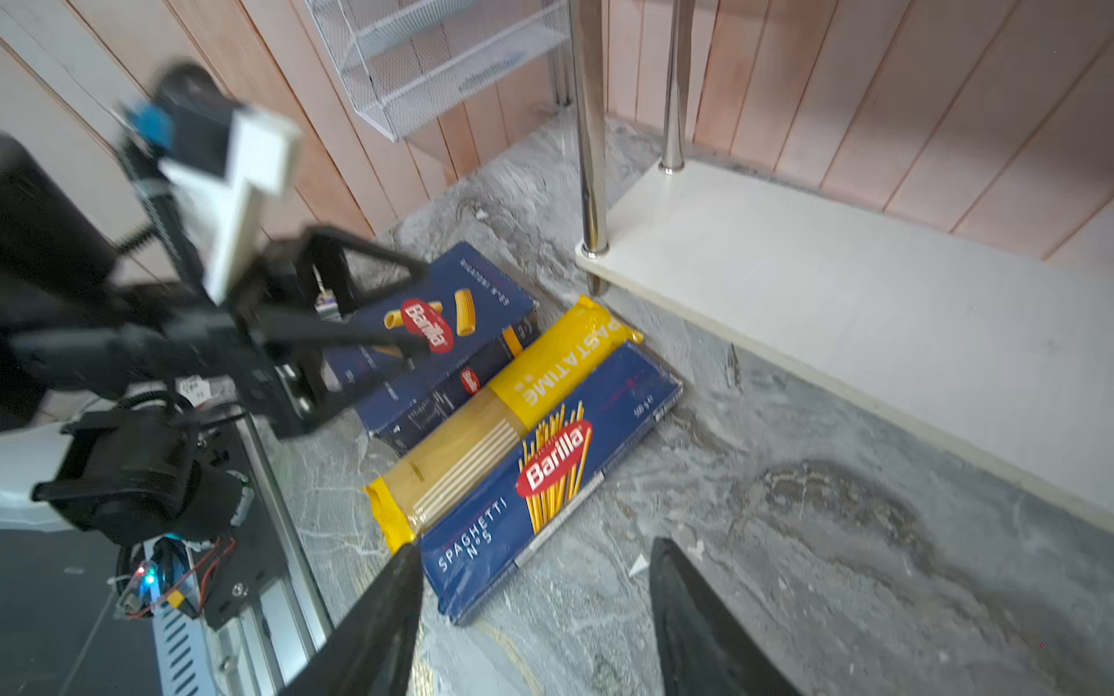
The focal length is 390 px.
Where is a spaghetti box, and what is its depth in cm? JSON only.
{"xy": [531, 491], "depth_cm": 32.1}
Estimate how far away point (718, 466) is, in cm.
34.7
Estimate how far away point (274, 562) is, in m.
0.360
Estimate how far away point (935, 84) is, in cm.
40.3
